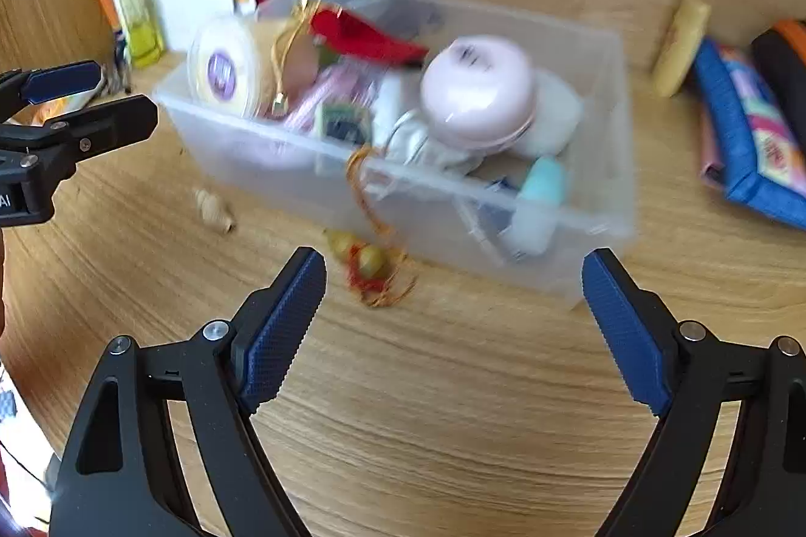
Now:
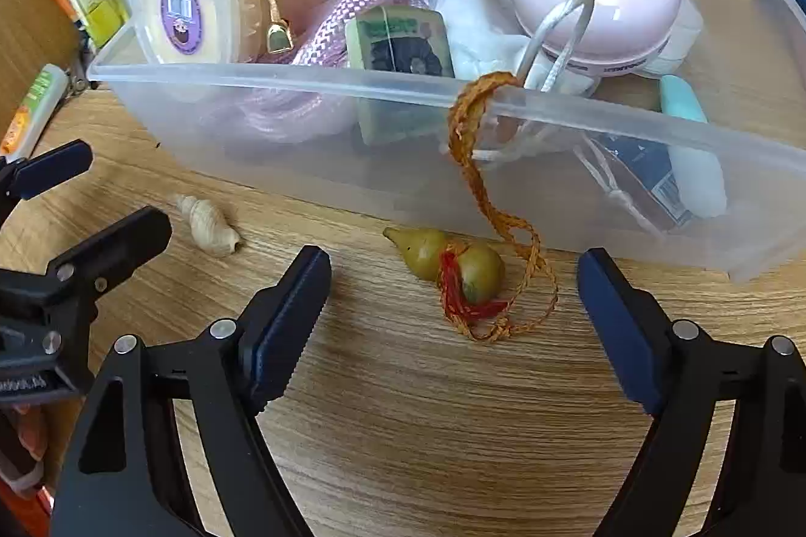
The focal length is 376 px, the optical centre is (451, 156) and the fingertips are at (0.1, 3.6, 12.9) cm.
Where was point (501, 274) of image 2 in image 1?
[385, 264]
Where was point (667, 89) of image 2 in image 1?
[539, 166]
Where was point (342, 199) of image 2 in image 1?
[303, 208]
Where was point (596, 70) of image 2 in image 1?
[470, 148]
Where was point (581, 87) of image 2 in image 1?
[458, 159]
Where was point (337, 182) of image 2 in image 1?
[301, 195]
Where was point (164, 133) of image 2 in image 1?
[196, 147]
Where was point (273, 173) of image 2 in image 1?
[262, 185]
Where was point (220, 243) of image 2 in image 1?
[220, 223]
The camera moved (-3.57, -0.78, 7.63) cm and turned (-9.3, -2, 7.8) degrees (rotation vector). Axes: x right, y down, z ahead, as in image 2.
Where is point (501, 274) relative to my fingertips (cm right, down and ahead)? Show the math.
Match in image 1: (385, 264)
Lens distortion: small
With the camera's turn undone = (385, 264) rotated by (9.3, 2, -7.8) degrees = (411, 207)
Shift in x = 411 - 501 = -90 px
Pixels from centre = 411 - 451 = -40 px
Depth = (focal length * move right - pixels from centre * move ahead) / shift = (376 * (-3.57) - (-40) * 7.63) / (-90) = (-1342.32 - (-305.2)) / (-90) = -1037.12 / (-90) = 11.5 cm
Right of the camera: about 1.6 cm
Down from the camera: about 3.8 cm
From the fingertips = (right, down, depth) - fingertips = (1.6, 3.8, 11.5) - (0.1, 3.6, 12.9) = (1.5, 0.2, -1.4) cm
Between the fingers? yes
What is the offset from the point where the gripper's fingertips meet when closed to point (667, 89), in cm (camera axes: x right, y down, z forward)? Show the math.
Match in image 1: (539, 166)
Lens distortion: too large to triangulate
Depth by eye: about 14.0 cm
Right of the camera: about 9.2 cm
Down from the camera: about -2.9 cm
From the fingertips = (right, down, depth) - fingertips = (9.2, -2.9, 14.0) - (0.1, 3.6, 12.9) = (9.1, -6.5, 1.1) cm
Between the fingers? no
